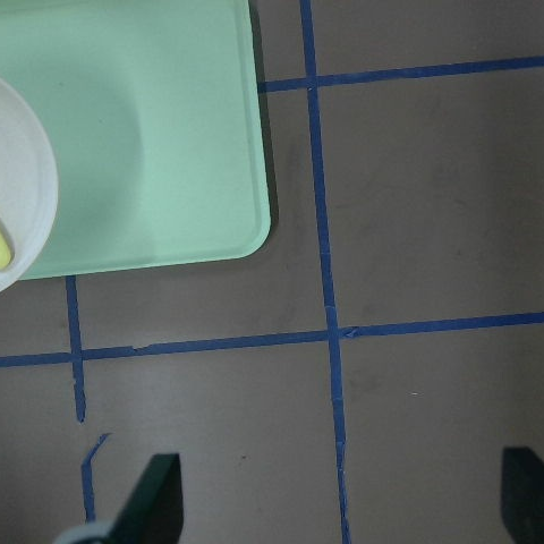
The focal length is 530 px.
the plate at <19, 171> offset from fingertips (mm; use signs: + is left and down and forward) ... 271, -117, 332
